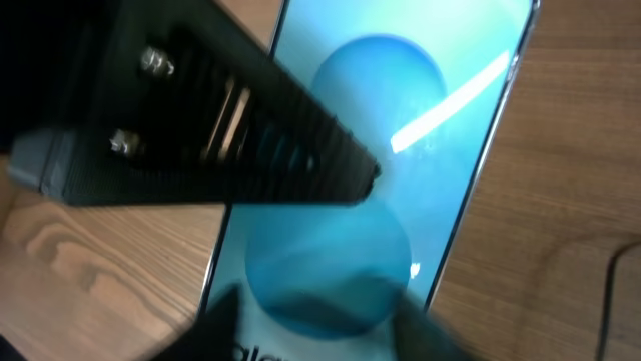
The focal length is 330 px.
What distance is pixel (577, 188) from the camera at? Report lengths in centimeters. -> The camera is 26.9 centimeters from pixel (577, 188).
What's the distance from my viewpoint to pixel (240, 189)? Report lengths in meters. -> 0.086 meters from the camera.
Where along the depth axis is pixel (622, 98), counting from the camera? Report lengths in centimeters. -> That's 27.1 centimeters.
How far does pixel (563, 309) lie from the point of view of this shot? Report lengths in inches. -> The depth is 10.0 inches.
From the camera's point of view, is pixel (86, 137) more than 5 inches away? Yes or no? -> No.
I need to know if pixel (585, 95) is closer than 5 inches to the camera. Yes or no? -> No.
